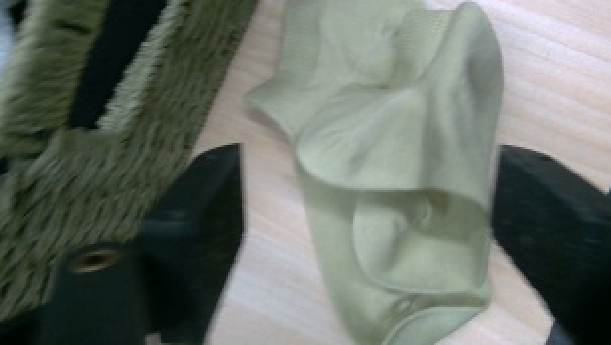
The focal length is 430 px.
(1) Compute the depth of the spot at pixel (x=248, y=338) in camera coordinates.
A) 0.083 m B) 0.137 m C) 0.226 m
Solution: C)
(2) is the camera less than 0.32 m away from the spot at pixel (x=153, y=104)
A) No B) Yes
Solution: B)
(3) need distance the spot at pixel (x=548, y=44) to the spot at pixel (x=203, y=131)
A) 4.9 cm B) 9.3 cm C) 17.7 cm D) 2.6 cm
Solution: C)
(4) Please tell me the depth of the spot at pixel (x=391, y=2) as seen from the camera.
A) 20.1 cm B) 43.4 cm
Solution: A)
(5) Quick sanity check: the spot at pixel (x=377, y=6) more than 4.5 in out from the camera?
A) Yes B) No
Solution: A)
